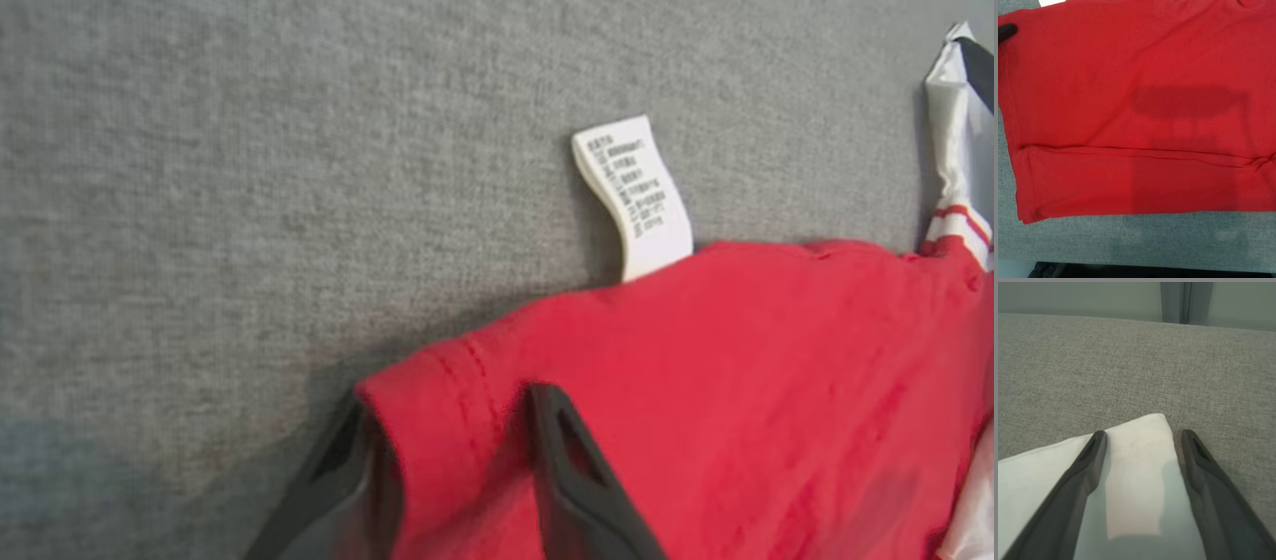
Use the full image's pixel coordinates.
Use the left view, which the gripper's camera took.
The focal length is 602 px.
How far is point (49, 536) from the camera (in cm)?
7.2
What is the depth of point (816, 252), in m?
0.17
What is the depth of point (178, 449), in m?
0.08
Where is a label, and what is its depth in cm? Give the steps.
Position in the image: (634, 197)
Edge pixels: (605, 124), (662, 267)
Apparent span = √((662 − 605)² + (267 − 124)²) = 154 px
True span ≈ 3.0 cm
Depth = focal length × true span ÷ apparent span = 602 × 3.0 ÷ 154 = 11.7 cm
